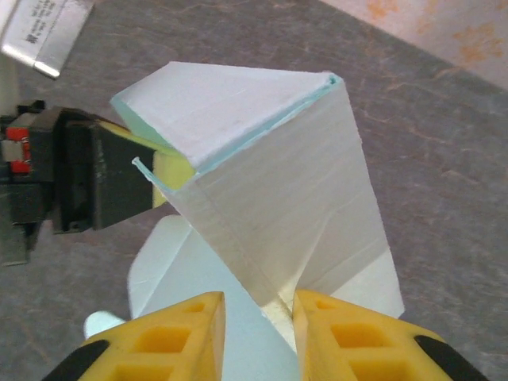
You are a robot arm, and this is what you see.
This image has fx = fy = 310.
The Euclidean distance from the gripper fingertips to the box at <294, 182> is 3.9 cm.
